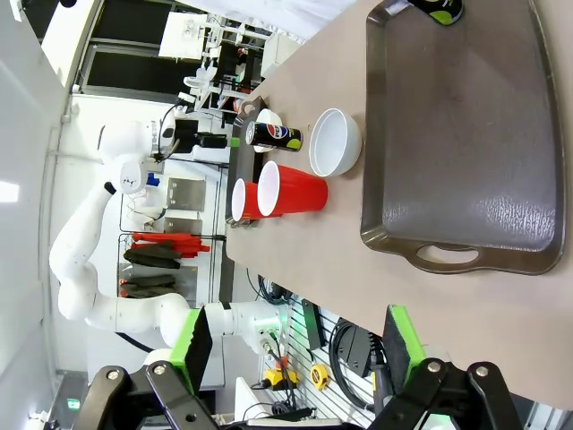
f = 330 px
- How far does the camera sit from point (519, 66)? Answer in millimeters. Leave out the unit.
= 249
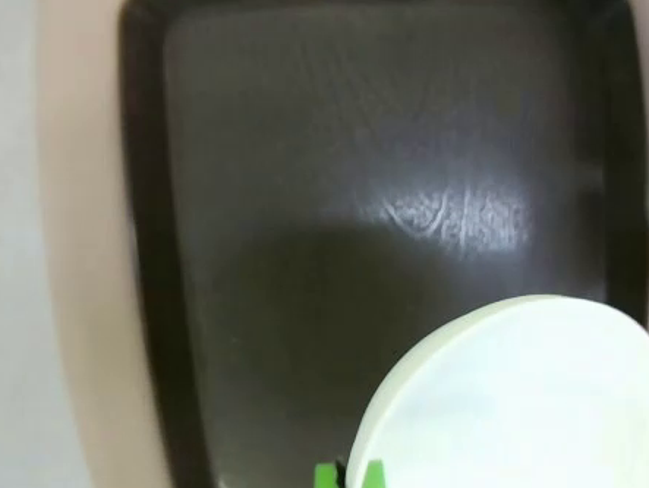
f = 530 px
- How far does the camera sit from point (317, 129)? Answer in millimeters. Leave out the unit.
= 274
